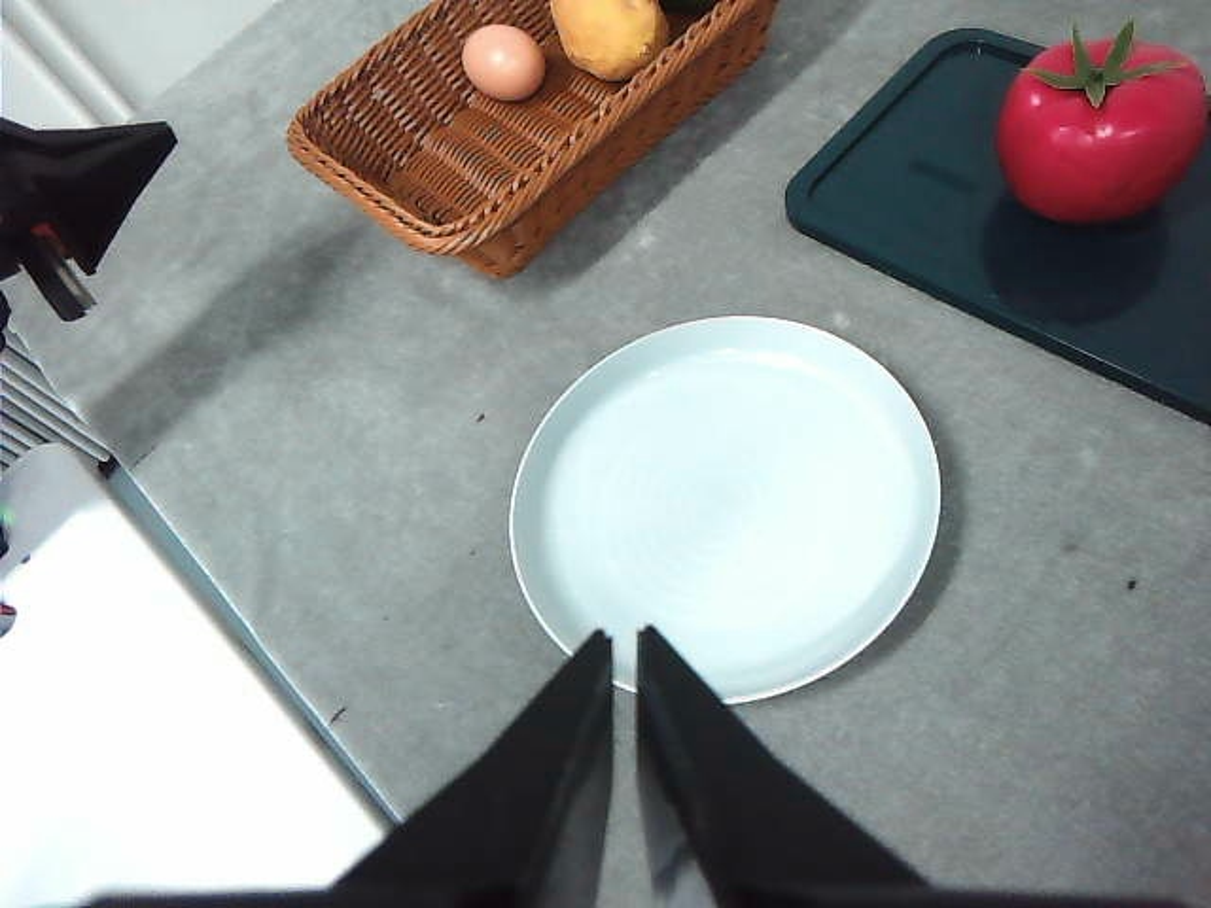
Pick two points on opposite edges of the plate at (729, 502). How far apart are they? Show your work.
True size ≈ 18.5 cm
Opposite edges: (515, 479), (935, 535)
Size in the image = √((935 - 515)² + (535 - 479)²) = 424 px
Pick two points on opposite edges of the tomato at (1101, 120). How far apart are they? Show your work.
True size ≈ 7.7 cm
Opposite edges: (1090, 40), (1115, 218)
Size in the image = √((1115 - 1090)² + (218 - 40)²) = 180 px
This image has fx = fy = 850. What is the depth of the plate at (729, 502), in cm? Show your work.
Depth = focal length × true size / size in the image = 850 × 18.5 / 424 = 37.1 cm
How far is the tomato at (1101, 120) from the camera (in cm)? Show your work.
Depth = focal length × true size / size in the image = 850 × 7.7 / 180 = 36.4 cm
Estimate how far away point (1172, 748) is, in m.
0.29
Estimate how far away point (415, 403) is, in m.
0.47
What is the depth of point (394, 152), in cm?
55.6
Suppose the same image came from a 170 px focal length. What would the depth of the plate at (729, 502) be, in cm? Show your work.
Depth = focal length × true size / size in the image = 170 × 18.5 / 424 = 7.4 cm
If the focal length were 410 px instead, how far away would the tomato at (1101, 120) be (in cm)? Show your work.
Depth = focal length × true size / size in the image = 410 × 7.7 / 180 = 17.5 cm
